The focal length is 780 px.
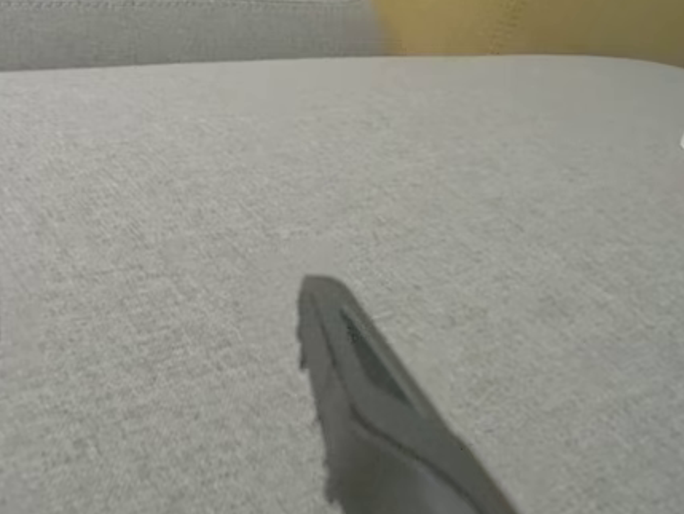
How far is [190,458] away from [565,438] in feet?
0.293

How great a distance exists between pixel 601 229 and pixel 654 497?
0.121 meters

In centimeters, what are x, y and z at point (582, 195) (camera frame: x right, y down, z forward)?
(8.5, -2.3, 31.3)

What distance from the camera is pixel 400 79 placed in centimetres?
39.4

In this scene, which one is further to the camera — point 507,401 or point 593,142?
point 593,142

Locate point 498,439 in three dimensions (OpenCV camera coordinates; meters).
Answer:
(0.033, 0.040, 0.186)

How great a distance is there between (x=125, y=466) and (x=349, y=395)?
0.074 m

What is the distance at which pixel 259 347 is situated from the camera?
0.183 m

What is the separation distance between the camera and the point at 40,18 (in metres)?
0.452

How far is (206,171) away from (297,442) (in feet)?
0.355

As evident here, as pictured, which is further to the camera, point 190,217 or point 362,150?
point 362,150

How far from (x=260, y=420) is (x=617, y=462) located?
0.274 ft

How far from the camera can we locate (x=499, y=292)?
0.774 ft

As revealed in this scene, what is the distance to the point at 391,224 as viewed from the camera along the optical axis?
0.820ft

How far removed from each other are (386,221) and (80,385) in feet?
0.397

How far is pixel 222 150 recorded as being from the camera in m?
0.262

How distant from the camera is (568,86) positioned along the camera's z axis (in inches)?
17.95

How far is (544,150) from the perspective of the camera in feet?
1.133

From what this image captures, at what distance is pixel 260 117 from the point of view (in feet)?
0.979

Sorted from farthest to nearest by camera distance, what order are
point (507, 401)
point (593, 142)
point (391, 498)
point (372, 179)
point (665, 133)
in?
1. point (665, 133)
2. point (593, 142)
3. point (372, 179)
4. point (507, 401)
5. point (391, 498)

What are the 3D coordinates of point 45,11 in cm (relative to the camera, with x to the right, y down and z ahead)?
(-18.1, -15.3, 45.4)

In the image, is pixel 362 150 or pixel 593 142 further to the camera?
pixel 593 142

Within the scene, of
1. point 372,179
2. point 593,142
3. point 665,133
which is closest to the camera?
point 372,179
